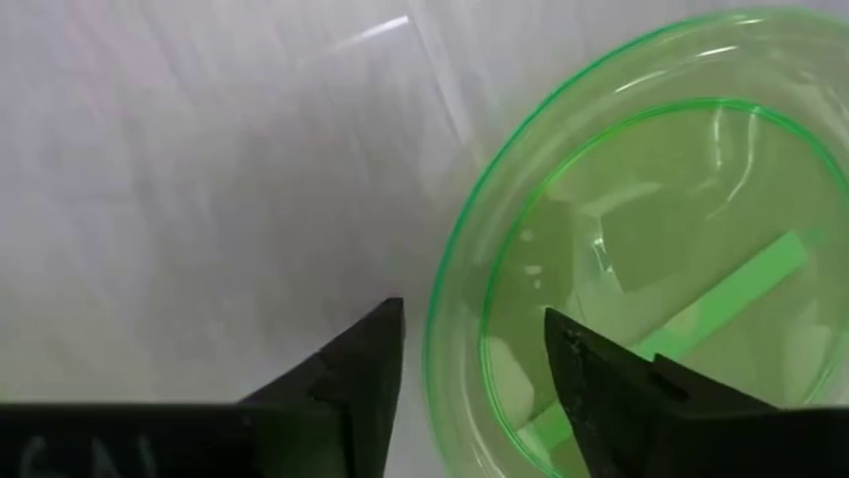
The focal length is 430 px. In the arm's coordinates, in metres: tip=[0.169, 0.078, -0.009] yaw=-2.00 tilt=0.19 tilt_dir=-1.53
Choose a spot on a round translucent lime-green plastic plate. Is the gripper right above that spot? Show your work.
Round translucent lime-green plastic plate: at (652, 272)
Where the gripper would land: (461, 303)
Gap right in the image ≈ 0.057 m
Gap up in the image ≈ 0.005 m
Image right, in the arm's axes = (cos(yaw), sin(yaw)) = (cos(-2.00), sin(-2.00)) = (-0.416, -0.909)
Image up, in the arm's axes = (-sin(yaw), cos(yaw)) = (0.909, -0.416)
Move = gap right × image right + gap up × image up = 0.057 × (-0.416, -0.909) + 0.005 × (0.909, -0.416) = (-0.019, -0.054) m
Target = tip + move = (0.169, 0.078) + (-0.019, -0.054) = (0.150, 0.024) m
Length of the move = √((-0.019)² + (-0.054)²) = 0.057 m
Lined up (within 0.02 m)? 0.057 ≥ 0.02, so no
